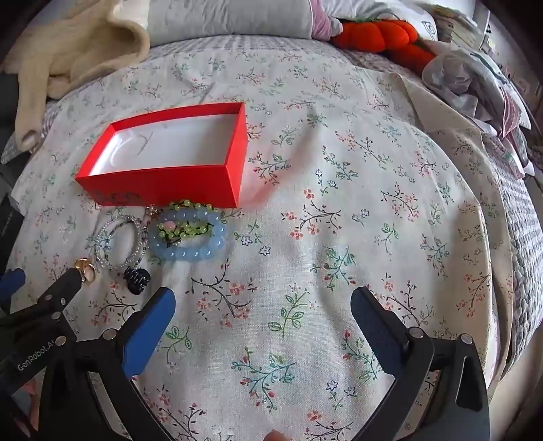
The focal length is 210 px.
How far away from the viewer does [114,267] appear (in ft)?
0.55

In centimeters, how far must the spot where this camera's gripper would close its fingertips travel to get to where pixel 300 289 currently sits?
4.5

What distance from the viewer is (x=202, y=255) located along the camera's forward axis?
0.566ft

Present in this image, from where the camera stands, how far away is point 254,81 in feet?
1.13

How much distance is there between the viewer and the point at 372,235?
18.8 centimetres

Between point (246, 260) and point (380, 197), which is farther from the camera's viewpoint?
point (380, 197)

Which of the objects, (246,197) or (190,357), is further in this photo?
(246,197)

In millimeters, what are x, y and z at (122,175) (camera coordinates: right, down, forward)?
(-128, -49, 151)

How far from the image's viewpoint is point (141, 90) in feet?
1.11

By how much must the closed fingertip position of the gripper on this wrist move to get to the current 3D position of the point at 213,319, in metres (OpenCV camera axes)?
(-0.041, 0.031, 0.016)

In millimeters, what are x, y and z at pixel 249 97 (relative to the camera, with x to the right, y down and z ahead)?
(-26, -215, 289)

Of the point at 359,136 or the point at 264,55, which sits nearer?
the point at 359,136

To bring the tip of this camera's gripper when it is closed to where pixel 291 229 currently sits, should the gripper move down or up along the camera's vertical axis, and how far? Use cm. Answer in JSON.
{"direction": "up", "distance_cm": 3.7}

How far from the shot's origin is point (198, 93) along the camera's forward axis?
324mm

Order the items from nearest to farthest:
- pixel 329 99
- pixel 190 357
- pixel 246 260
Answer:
1. pixel 190 357
2. pixel 246 260
3. pixel 329 99

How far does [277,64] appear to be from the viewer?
0.34 metres

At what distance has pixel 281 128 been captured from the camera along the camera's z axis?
9.88 inches

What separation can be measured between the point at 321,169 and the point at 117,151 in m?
0.25

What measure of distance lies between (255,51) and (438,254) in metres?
0.50

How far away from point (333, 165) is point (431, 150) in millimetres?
207

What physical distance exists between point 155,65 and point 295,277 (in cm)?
53.7

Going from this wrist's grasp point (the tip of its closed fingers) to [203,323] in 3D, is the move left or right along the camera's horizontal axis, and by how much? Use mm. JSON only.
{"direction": "left", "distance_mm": 49}

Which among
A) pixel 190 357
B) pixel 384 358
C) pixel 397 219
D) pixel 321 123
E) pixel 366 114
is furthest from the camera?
pixel 366 114

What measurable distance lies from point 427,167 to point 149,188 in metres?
0.36

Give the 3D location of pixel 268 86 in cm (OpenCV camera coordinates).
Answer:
(0.5, -28.0, 33.9)

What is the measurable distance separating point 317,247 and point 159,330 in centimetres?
14.3

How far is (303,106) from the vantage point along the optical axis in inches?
10.92
